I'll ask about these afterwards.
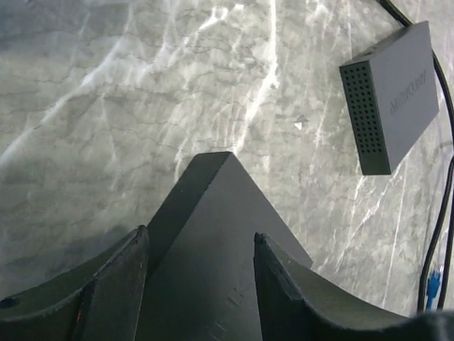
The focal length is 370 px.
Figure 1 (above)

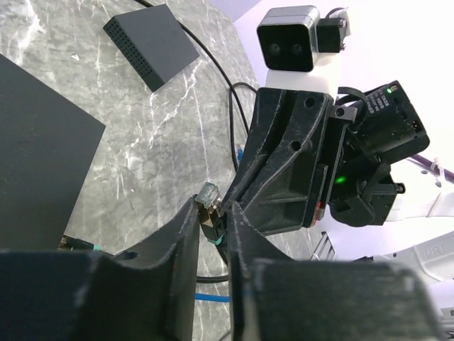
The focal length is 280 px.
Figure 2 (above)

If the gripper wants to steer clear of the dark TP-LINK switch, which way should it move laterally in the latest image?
right
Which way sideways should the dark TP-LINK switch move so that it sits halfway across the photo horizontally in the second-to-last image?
left
